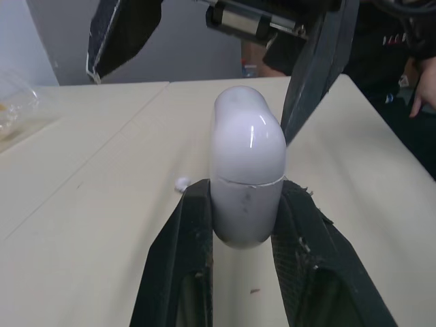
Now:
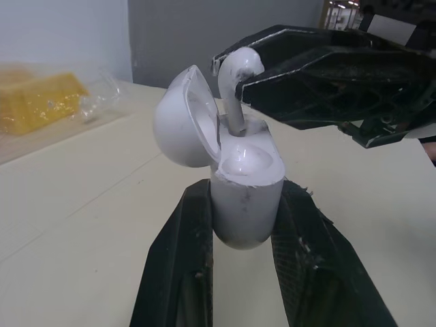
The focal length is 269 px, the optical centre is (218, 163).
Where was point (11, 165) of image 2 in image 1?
out of view
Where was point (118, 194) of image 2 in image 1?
[57, 204]
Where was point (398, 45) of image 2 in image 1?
out of view
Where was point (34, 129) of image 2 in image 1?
out of view
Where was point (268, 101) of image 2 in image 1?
moved
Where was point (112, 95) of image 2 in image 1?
[30, 102]
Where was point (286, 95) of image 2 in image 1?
moved
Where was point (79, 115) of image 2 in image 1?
out of view
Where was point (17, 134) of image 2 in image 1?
out of view
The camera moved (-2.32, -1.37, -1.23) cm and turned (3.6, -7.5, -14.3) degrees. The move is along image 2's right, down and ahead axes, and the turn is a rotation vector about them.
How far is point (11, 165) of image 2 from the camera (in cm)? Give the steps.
Match in image 1: out of view, so can't triangulate
Depth ≈ 34.5 cm
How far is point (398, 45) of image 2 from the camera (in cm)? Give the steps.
Match in image 1: out of view, so can't triangulate
Depth ≈ 9.8 cm
